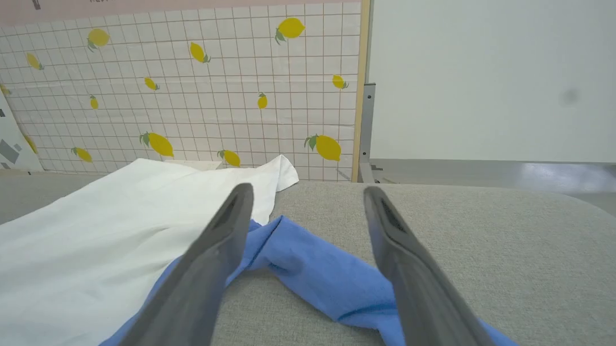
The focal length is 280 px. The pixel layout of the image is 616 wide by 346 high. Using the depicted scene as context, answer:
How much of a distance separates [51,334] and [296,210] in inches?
9.79

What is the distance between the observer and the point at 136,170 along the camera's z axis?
1.174 feet

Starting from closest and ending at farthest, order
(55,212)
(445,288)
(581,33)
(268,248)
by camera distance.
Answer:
(445,288), (268,248), (55,212), (581,33)

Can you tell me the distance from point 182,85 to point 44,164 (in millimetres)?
763

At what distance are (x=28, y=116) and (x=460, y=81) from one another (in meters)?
1.547

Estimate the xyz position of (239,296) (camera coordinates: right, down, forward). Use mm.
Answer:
(-58, 105, 233)

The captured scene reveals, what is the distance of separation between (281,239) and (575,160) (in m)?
1.263

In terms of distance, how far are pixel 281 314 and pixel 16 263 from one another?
11.38 inches

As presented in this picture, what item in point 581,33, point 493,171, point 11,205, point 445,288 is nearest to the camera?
point 445,288

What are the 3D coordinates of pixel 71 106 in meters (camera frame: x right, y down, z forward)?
(-0.836, -0.234, 0.927)

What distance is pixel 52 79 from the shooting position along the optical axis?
2.889 feet

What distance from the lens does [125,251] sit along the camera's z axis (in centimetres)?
26.5

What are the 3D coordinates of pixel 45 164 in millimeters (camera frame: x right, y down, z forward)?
(-1075, -35, 1070)

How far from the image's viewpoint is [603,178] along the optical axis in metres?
1.044

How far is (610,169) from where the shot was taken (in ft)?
3.364

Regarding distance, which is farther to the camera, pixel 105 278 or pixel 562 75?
pixel 562 75

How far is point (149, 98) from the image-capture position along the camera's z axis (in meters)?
0.886

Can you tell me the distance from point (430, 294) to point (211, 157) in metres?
0.981

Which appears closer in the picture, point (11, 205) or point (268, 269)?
point (268, 269)

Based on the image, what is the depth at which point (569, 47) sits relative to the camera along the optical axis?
2.733 ft

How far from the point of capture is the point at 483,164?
1.062m

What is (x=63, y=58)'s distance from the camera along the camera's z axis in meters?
0.842

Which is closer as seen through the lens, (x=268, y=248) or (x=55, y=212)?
(x=268, y=248)
